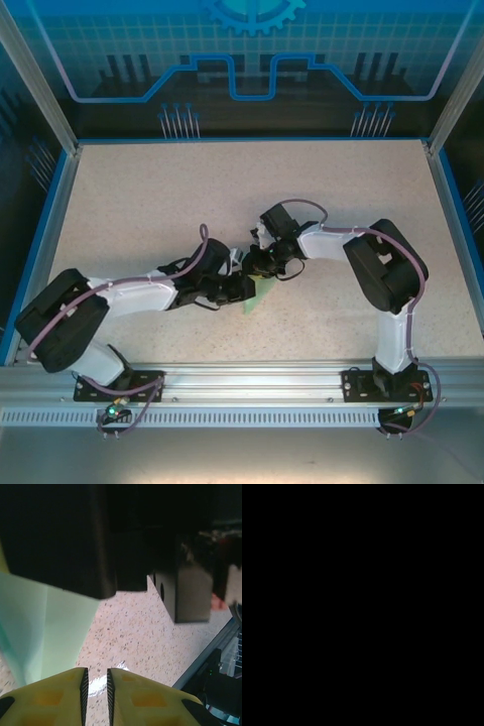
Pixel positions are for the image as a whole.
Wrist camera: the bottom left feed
**What distance is the paper at column 50, row 630 from the robot's fingertips? Answer in cm. Number only.**
5.0

